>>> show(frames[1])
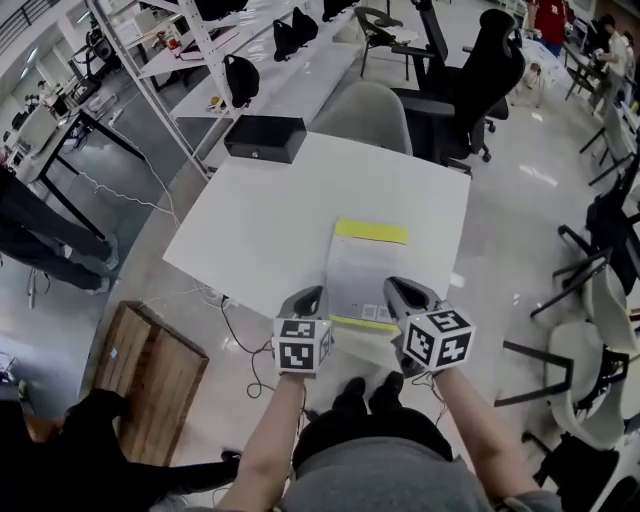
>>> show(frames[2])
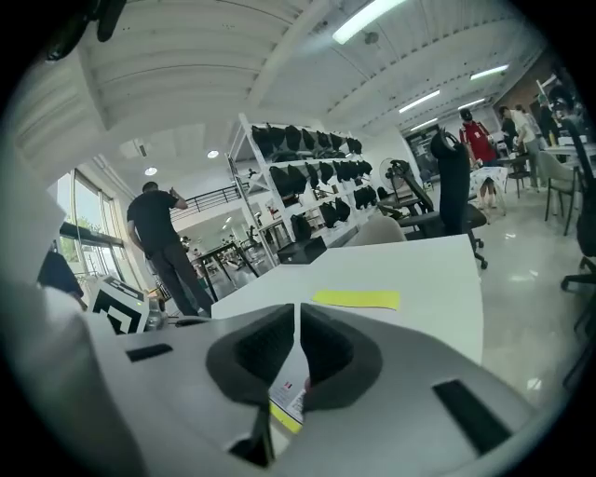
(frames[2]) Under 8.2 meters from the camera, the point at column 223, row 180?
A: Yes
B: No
A: Yes
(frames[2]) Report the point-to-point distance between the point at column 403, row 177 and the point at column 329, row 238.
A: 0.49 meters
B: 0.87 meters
B: 0.87 meters
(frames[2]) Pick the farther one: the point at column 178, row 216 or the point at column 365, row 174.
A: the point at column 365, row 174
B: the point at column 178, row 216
B: the point at column 178, row 216
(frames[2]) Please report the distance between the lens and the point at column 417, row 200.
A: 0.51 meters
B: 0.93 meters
B: 0.93 meters
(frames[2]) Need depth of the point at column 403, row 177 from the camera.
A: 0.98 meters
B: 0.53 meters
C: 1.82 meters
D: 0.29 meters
A: 0.98 meters
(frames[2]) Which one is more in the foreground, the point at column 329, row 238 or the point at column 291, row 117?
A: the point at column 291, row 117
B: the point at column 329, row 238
B: the point at column 329, row 238
